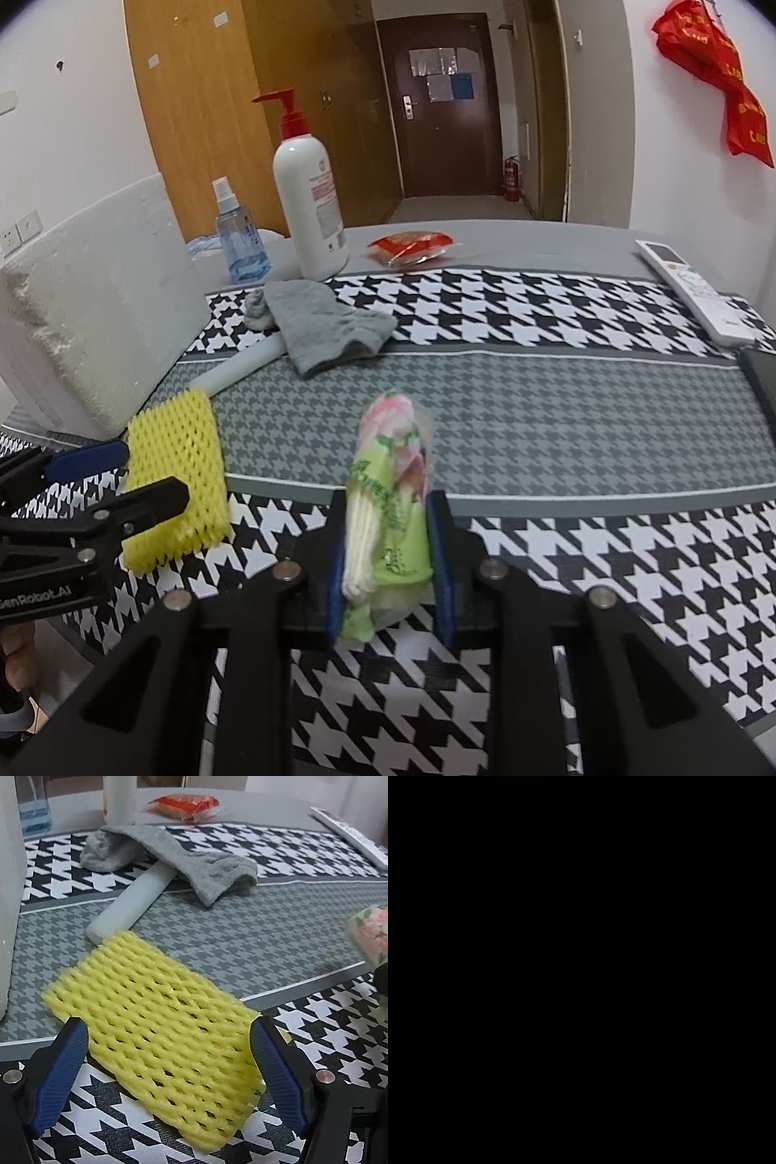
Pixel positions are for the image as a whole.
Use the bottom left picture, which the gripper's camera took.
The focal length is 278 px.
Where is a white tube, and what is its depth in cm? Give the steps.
Location: (132, 904)
Edges: (121, 893), (142, 915)
Apparent size = √((142 - 121)² + (915 - 893)²) = 30 px
True size ≈ 2.2 cm
Depth = focal length × true size / apparent size = 278 × 2.2 / 30 = 20.4 cm
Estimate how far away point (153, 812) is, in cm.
33.2
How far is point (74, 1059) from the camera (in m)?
0.10
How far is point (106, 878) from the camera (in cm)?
22.5
